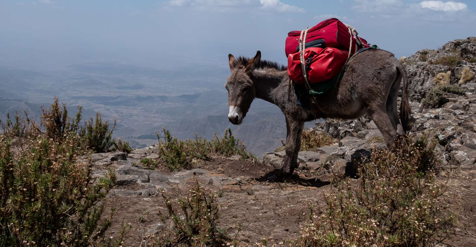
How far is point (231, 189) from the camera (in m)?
5.922
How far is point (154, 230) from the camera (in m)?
3.580
